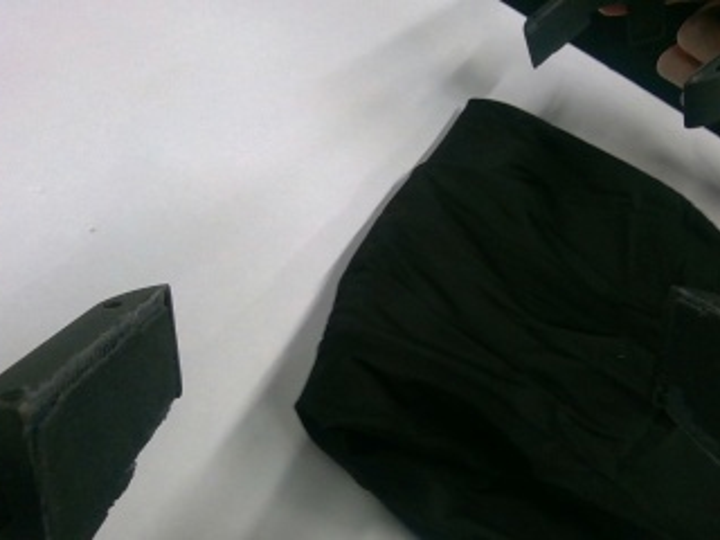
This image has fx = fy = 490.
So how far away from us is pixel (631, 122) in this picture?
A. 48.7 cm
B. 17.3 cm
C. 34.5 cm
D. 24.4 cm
C
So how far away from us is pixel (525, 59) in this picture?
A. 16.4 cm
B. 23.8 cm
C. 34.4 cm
C
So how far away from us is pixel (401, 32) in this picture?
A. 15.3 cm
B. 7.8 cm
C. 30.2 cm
C
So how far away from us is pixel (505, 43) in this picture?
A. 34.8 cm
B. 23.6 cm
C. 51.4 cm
A
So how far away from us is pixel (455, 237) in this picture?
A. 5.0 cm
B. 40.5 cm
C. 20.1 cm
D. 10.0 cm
C
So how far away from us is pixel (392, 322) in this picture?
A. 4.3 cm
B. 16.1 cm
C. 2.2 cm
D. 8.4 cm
B
